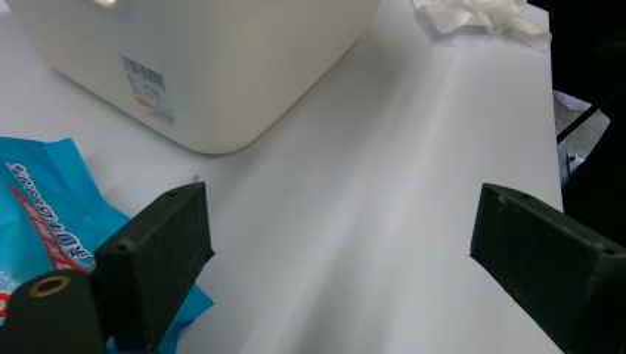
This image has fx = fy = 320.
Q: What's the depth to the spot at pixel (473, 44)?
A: Roughly 351 mm
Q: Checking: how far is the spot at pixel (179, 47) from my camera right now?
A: Roughly 129 mm
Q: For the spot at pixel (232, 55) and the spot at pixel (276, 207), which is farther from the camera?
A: The spot at pixel (276, 207)
